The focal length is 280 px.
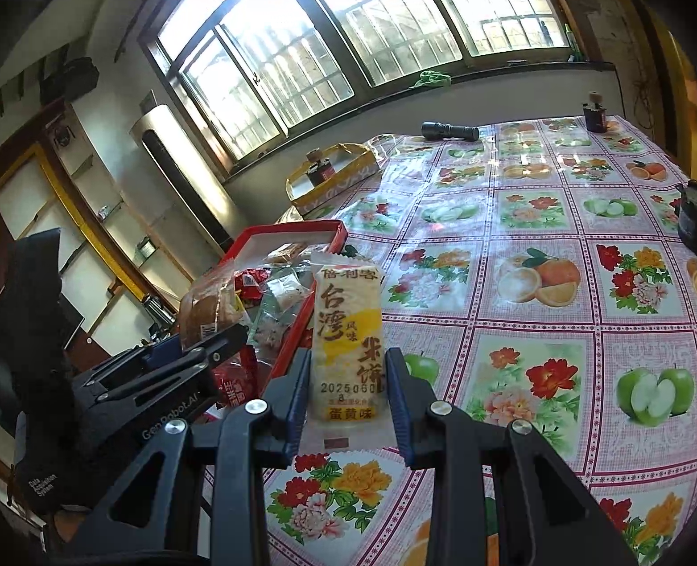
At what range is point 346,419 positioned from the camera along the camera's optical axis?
0.099 m

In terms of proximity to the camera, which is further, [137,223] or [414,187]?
[137,223]

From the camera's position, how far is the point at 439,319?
0.818 ft

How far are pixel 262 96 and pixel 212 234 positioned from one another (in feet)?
3.543

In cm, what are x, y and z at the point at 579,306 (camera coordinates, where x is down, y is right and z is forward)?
(2.0, 20.2, 17.6)

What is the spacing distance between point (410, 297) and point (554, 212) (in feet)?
0.719

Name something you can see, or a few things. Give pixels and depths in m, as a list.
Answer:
- white-and-yellow rice cracker packet (347, 332): 0.117 m

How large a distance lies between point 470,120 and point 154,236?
2173 millimetres

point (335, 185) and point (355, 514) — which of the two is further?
point (335, 185)

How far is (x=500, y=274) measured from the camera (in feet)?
0.817

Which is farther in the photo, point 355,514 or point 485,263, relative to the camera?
point 485,263

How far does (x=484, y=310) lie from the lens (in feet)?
0.755

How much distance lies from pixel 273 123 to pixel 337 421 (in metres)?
2.101

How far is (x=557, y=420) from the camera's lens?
0.425 ft

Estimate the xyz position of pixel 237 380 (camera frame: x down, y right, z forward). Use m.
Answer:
(0.092, -0.105, 0.235)

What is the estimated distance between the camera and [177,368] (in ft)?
0.366

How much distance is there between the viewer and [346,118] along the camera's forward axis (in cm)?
131.2

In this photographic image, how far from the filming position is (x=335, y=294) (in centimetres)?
12.8
